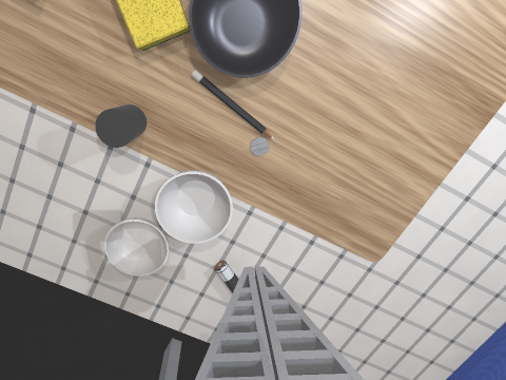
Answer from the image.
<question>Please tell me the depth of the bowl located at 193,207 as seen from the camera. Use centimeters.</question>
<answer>Depth: 43.1 cm.</answer>
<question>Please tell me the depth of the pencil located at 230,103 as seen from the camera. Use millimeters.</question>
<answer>Approximately 384 mm.</answer>
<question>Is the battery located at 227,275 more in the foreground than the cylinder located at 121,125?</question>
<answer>Nope</answer>
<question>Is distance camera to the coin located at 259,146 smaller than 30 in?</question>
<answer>Yep</answer>
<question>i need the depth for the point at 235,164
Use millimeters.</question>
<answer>Somewhere near 421 mm.</answer>
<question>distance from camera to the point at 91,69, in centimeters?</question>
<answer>Around 35.9 cm.</answer>
